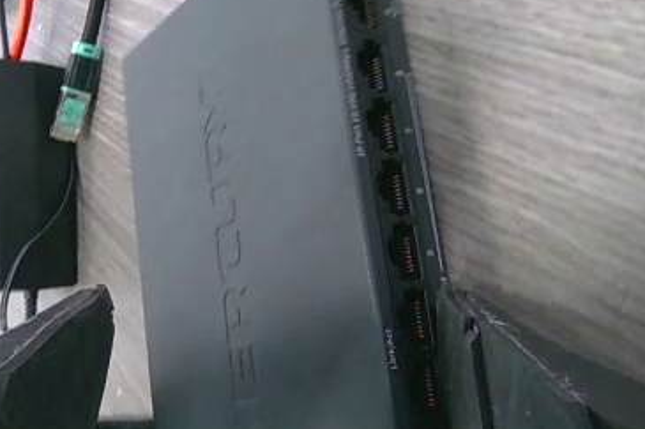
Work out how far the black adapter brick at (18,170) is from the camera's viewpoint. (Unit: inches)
12.2
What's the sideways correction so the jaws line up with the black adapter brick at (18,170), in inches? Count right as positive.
-4.6
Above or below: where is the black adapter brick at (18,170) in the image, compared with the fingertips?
above
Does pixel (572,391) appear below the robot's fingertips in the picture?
yes
